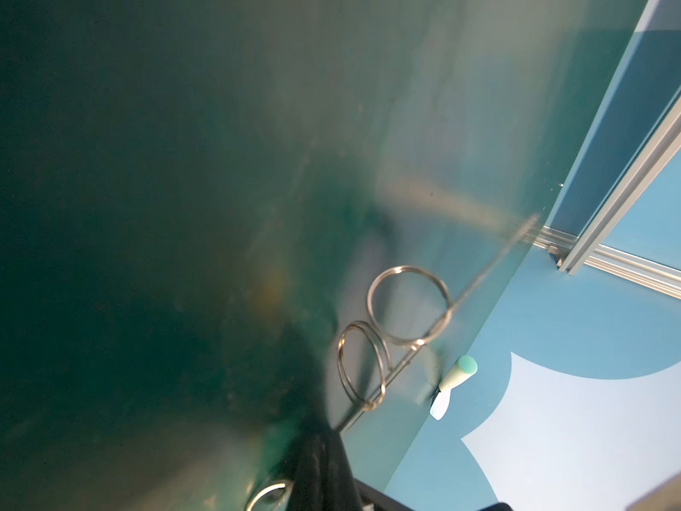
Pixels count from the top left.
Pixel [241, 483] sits 84 millimeters from the camera.
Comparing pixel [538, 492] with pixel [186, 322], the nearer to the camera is pixel [186, 322].
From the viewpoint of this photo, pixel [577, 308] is 627 millimeters away.
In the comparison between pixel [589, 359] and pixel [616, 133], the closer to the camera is pixel [616, 133].
